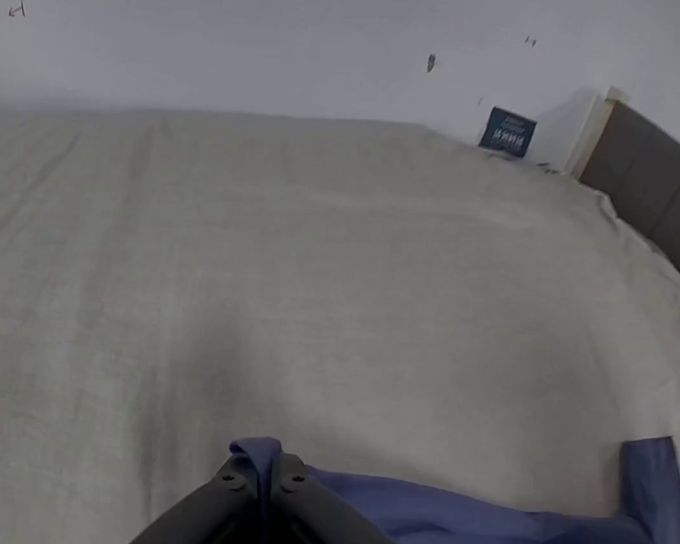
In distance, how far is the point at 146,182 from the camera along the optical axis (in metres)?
0.436

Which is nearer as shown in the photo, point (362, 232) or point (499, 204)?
point (362, 232)

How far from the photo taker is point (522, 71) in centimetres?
85.0

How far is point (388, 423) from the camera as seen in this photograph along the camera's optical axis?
0.276m

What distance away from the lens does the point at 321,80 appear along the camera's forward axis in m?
0.787

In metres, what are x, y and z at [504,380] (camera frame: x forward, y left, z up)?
(0.340, -0.171, -0.106)

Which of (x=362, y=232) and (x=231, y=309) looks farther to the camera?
(x=362, y=232)

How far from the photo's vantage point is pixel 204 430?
0.228m

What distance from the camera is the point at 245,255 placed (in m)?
0.371

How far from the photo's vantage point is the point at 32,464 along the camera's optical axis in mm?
161

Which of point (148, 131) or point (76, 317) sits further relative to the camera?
point (148, 131)

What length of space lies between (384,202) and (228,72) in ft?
1.664

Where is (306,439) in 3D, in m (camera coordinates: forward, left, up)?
(0.246, 0.021, -0.122)

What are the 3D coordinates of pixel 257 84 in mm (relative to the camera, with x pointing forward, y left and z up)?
(759, 172, 437)

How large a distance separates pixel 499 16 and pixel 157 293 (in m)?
0.993

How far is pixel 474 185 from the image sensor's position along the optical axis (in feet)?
2.211

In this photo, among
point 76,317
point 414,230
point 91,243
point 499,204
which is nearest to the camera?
point 76,317

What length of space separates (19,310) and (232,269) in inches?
8.50

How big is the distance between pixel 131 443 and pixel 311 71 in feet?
2.689

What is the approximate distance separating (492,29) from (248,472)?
1.044m

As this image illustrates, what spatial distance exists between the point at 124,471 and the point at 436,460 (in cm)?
23.5

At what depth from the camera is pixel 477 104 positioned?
90.2cm

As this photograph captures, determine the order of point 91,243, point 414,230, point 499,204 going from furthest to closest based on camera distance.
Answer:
1. point 499,204
2. point 414,230
3. point 91,243
